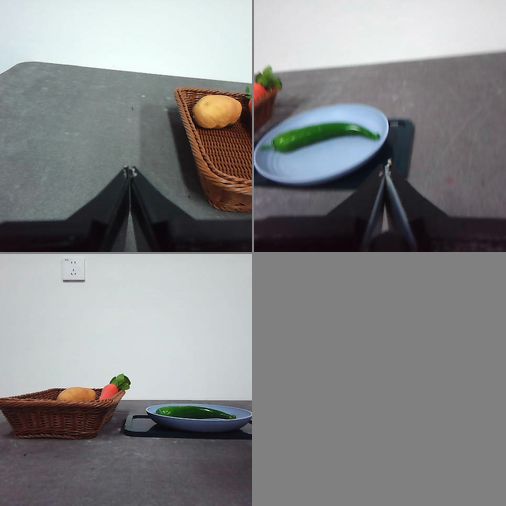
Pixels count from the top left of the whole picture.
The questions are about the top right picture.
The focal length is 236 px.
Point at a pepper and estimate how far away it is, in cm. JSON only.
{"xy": [321, 134], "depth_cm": 37.6}
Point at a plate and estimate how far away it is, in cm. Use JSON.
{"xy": [319, 163], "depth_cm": 34.3}
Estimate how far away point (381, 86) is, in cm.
57.8
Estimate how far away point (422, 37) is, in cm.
68.9
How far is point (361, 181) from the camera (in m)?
0.30
